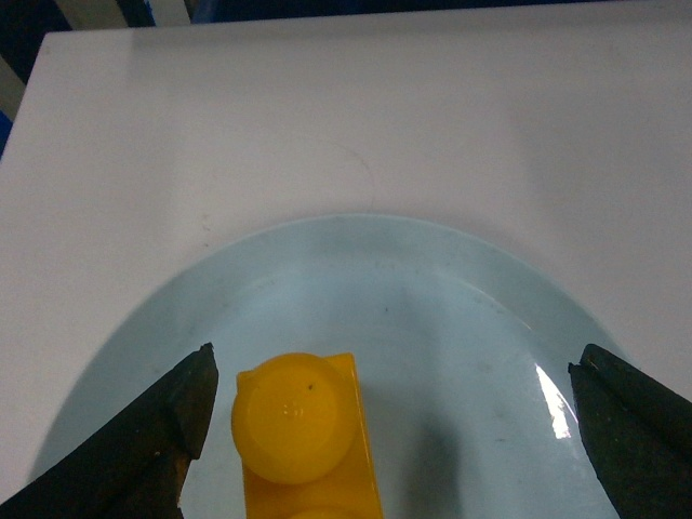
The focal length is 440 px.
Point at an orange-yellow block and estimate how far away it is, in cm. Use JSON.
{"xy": [298, 427], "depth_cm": 8.8}
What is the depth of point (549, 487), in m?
0.134
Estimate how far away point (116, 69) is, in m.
0.234
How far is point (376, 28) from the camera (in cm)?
24.7
